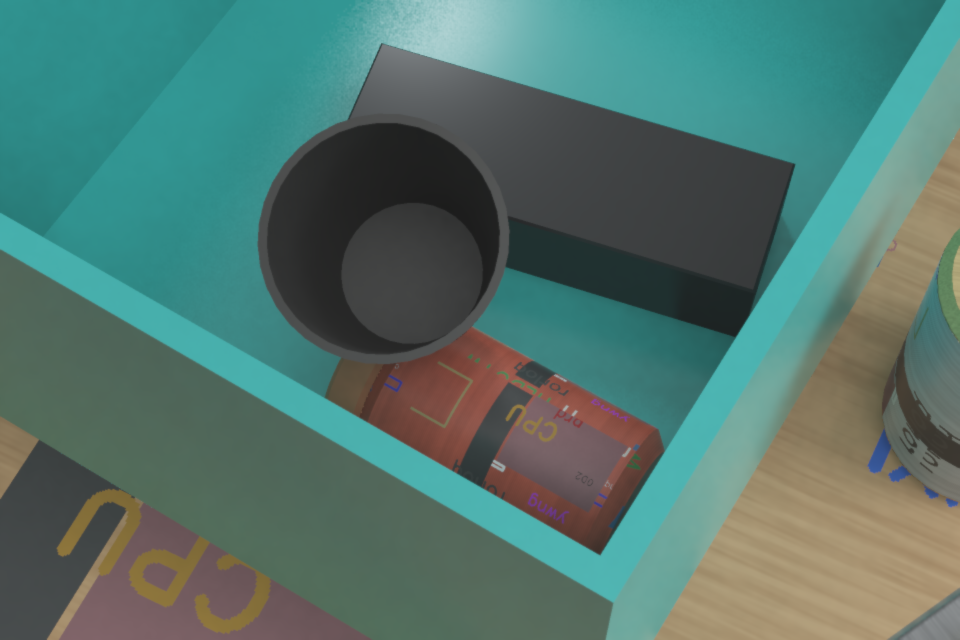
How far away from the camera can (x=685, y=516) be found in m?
0.636

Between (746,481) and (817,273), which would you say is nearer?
(817,273)

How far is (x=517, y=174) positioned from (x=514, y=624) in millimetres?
212

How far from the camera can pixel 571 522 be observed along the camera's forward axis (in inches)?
27.96

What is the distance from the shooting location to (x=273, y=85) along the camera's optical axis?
85.4cm

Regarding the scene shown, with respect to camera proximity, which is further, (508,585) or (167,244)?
(167,244)

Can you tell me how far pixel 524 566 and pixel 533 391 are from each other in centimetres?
13.9

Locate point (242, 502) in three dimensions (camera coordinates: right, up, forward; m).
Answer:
(-0.081, -0.062, 0.699)

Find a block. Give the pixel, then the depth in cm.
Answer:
(603, 190), 78.7 cm

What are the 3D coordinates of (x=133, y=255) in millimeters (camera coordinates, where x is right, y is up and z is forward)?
(-138, 26, 816)

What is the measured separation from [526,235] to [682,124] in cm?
10.2

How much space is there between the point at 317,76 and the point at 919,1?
0.260 meters

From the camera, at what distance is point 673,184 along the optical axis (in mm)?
788

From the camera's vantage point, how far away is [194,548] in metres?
0.763

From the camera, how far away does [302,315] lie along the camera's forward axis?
26.03 inches

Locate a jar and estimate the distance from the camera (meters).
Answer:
[510,431], 0.716 meters

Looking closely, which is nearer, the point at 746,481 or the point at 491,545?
the point at 491,545

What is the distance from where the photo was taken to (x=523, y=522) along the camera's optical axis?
587mm

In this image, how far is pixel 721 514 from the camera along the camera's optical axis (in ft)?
2.445
